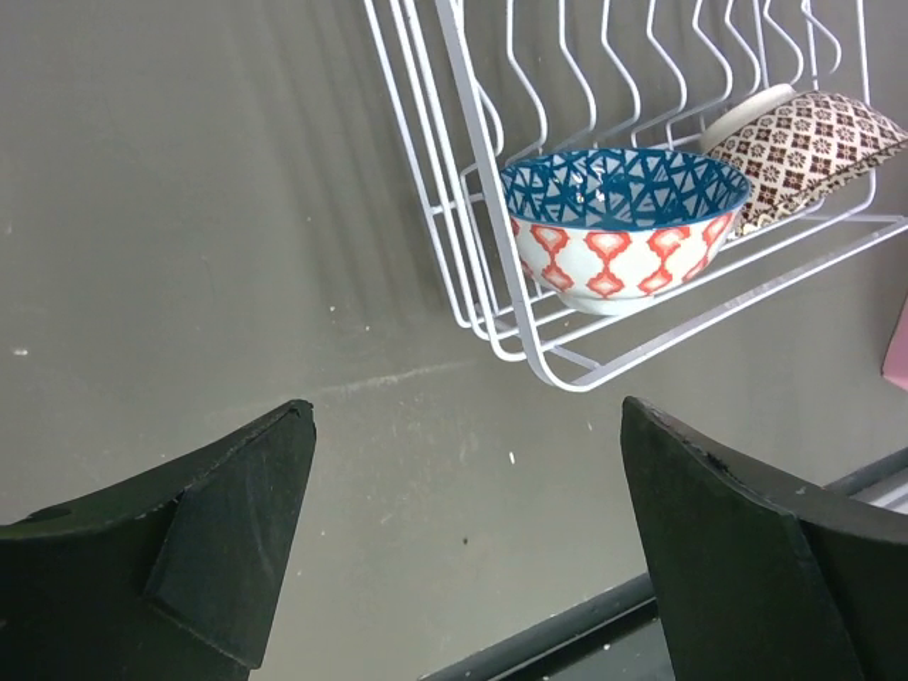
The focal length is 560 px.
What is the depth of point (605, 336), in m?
0.36
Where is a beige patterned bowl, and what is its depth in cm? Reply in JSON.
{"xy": [820, 141], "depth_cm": 26.5}
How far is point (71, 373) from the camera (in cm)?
23.3
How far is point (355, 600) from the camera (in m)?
0.30
